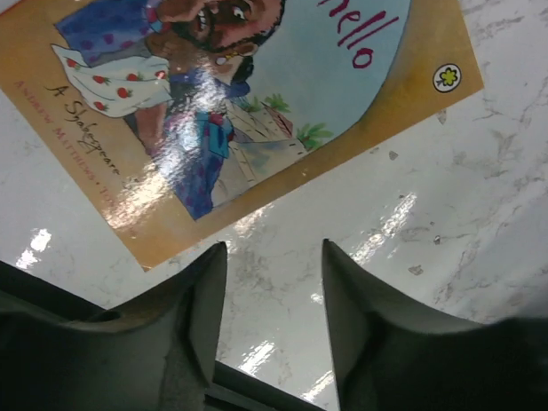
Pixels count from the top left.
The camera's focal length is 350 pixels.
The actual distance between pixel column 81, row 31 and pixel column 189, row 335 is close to 140 millimeters.
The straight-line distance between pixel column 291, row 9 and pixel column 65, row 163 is 129 millimeters.
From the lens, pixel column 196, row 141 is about 172 millimeters away.
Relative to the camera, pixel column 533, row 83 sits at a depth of 190 millimeters.
